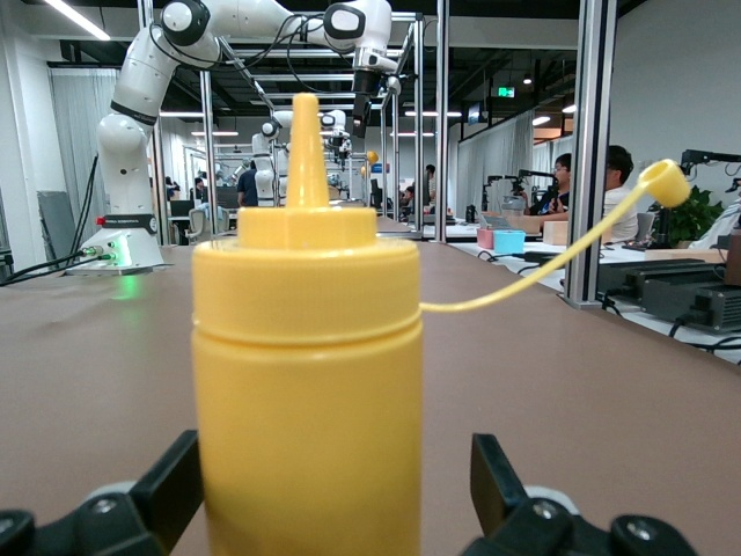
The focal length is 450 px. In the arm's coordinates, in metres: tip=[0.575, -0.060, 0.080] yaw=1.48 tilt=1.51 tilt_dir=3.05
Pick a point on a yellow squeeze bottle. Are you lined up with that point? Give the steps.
Yellow squeeze bottle: pixel (307, 333)
Spot straight below the gripper: below the picture
Error right in the picture ≈ -0.002 m
Error up in the picture ≈ -0.056 m (measured parallel to the ground, though from here the point appears above the landing spot)
Picture right, in the arm's axes = (cos(yaw), sin(yaw)) = (cos(1.48), sin(1.48)) = (0.091, 0.996)
Picture up, in the arm's axes = (-sin(yaw), cos(yaw)) = (-0.996, 0.091)
Move = error right × picture right + error up × picture up = -0.002 × (0.091, 0.996) + (-0.056) × (-0.996, 0.091) = (0.056, -0.007) m
Target = tip + move = (0.575, -0.060) + (0.056, -0.007) = (0.631, -0.067) m
Distance to move = √(0.056² + (-0.007)²) = 0.056 m
Lined up (within 0.02 m)? 0.056 ≥ 0.02, so no
